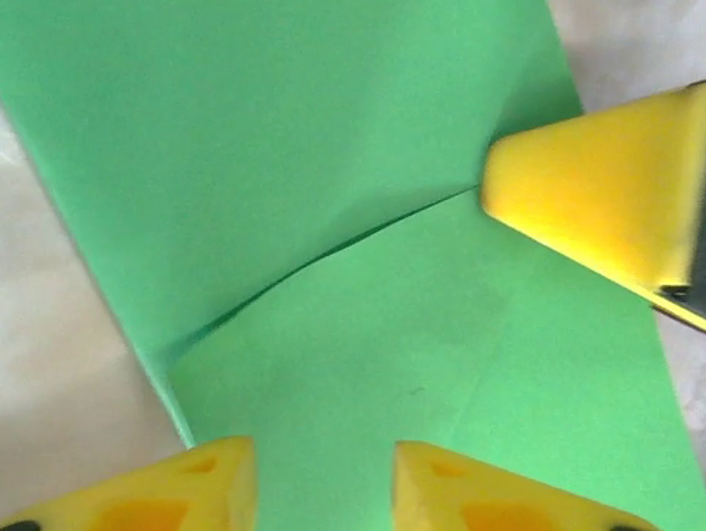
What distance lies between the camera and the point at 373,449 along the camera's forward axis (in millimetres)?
130

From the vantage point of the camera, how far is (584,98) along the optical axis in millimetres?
174

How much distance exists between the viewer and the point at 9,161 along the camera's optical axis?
0.246ft

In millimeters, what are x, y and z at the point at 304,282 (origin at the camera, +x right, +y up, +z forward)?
(-10, -3, 112)

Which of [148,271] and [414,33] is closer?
[148,271]

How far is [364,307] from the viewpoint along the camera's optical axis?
0.121 meters

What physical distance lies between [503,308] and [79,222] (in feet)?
0.308

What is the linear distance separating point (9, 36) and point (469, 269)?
0.098 m

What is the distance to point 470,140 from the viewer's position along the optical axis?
0.127 metres

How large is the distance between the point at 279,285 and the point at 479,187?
50 millimetres

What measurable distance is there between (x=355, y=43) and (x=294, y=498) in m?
0.094

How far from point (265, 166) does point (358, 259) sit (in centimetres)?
2.9

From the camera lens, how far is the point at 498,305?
0.440 feet

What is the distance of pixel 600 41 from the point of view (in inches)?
6.90

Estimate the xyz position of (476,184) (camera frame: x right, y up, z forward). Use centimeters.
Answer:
(2.8, 1.8, 12.9)

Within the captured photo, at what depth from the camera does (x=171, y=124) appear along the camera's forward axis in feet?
0.293

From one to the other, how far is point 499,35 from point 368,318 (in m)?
0.070

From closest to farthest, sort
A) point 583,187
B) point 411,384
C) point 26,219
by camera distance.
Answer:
point 26,219 < point 583,187 < point 411,384

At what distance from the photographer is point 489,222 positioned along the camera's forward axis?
0.129 m

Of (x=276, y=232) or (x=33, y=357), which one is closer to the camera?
(x=33, y=357)

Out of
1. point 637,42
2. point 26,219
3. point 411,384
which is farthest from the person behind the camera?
point 637,42

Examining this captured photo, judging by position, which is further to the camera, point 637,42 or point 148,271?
point 637,42

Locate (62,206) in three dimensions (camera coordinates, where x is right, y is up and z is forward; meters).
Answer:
(-0.043, 0.009, 0.080)
